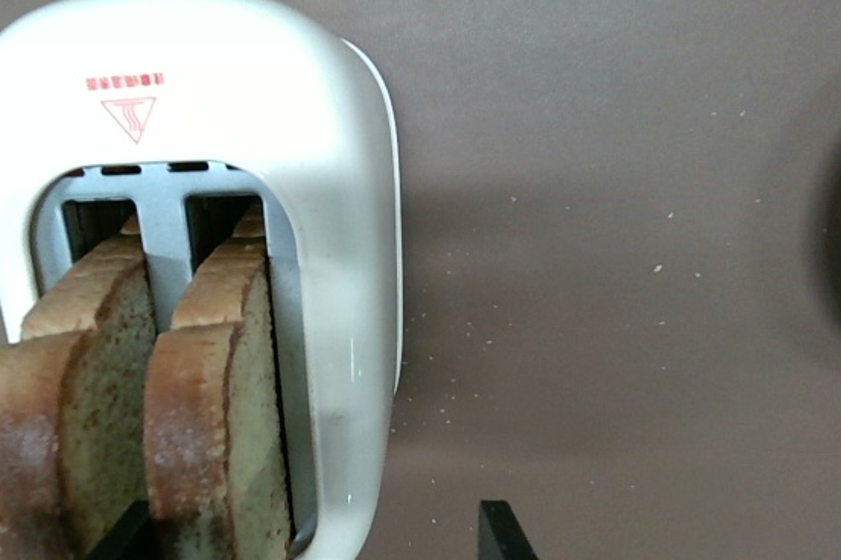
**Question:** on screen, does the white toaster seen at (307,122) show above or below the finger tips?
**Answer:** above

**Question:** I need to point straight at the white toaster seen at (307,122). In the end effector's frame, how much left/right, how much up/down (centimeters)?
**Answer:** left: 0.5 cm / up: 11.1 cm

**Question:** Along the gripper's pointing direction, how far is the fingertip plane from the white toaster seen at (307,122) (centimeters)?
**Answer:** about 1.8 cm

